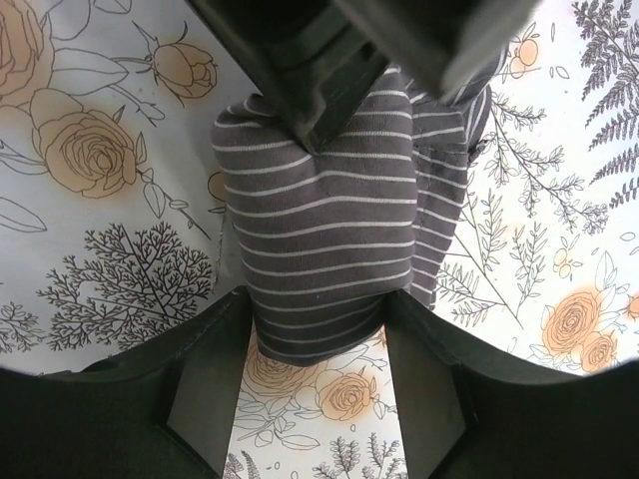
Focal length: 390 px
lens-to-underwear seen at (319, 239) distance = 11.6 centimeters
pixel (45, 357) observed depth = 13.6 centimeters
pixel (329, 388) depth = 18.2 centimeters
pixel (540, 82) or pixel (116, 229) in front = pixel (116, 229)
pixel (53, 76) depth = 11.2 centimeters
